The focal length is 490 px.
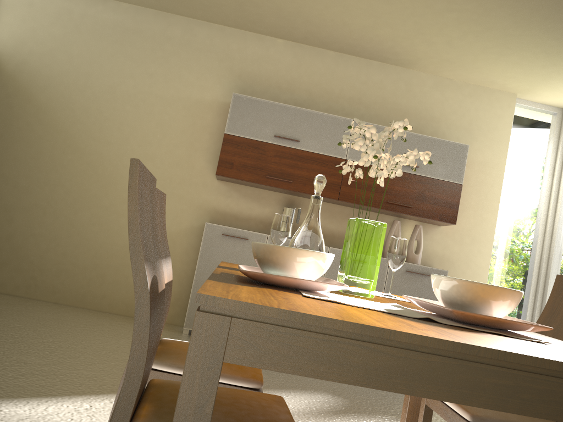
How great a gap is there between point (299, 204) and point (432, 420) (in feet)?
7.69

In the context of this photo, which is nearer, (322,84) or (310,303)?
(310,303)

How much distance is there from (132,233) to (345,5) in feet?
11.8

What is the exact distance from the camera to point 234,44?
4.89m

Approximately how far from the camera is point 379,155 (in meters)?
1.61

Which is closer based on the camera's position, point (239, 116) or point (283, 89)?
point (239, 116)

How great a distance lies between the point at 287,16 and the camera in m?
4.45

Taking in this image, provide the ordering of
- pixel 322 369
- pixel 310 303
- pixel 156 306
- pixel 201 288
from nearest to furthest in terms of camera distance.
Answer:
pixel 322 369 < pixel 201 288 < pixel 310 303 < pixel 156 306

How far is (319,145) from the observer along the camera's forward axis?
4558 millimetres

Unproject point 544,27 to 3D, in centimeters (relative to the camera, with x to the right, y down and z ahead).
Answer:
(206, -143, 381)

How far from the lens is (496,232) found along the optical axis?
5.14 m

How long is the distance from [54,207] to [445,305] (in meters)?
4.24

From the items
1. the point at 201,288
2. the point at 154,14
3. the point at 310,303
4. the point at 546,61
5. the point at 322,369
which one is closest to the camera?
the point at 322,369

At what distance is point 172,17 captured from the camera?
15.9 feet

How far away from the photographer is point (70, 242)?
4.62 meters

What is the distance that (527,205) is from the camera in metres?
5.19

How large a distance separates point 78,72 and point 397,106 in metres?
3.19

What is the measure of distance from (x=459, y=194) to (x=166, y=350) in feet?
12.2

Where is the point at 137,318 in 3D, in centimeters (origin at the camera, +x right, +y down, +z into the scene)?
(-30, 23, 102)

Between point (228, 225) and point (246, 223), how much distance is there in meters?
0.17

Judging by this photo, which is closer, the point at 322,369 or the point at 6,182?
the point at 322,369

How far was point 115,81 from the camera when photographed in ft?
15.6

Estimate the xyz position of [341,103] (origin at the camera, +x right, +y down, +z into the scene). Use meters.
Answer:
(0.61, -1.09, 4.96)
